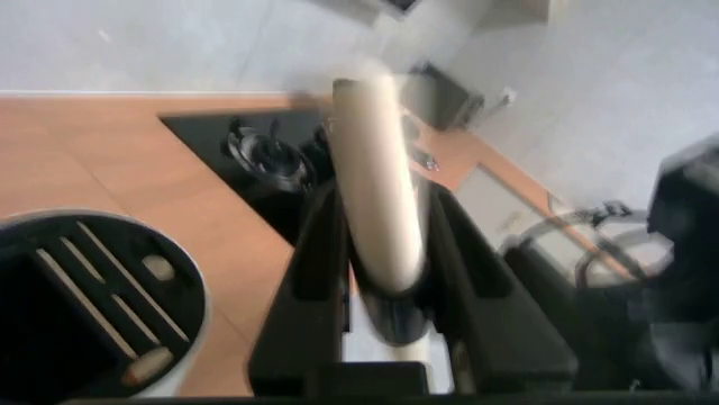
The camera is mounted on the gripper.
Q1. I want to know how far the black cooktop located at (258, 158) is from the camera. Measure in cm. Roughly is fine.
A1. 81cm

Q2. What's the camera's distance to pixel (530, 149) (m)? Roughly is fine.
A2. 2.20m

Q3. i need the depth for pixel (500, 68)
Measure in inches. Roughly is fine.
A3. 87in

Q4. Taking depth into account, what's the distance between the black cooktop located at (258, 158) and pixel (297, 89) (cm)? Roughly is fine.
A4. 52cm

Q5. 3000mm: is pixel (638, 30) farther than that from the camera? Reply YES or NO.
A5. NO

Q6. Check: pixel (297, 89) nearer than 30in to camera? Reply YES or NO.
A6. NO

